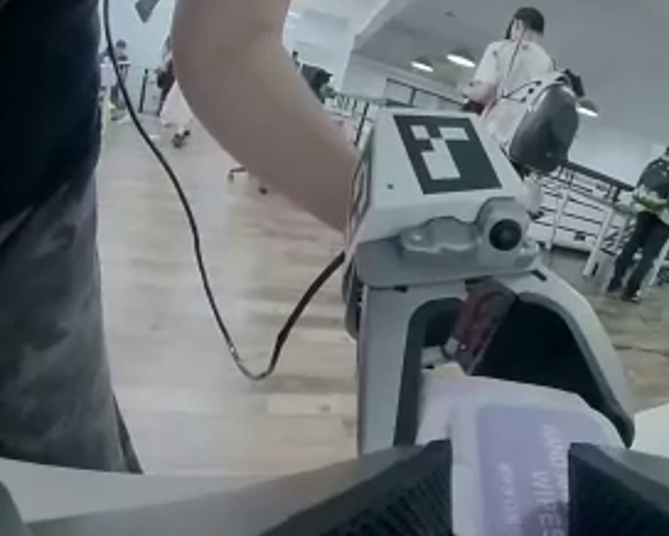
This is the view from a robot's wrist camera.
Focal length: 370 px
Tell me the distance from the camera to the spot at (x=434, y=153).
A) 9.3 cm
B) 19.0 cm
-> B
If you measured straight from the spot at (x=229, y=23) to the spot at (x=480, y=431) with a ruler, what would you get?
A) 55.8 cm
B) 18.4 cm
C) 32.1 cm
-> C
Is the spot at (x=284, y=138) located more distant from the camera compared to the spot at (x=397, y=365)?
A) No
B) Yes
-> B
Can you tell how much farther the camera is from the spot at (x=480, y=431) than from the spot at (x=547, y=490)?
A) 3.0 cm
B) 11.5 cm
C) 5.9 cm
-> A
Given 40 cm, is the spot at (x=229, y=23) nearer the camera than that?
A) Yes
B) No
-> A
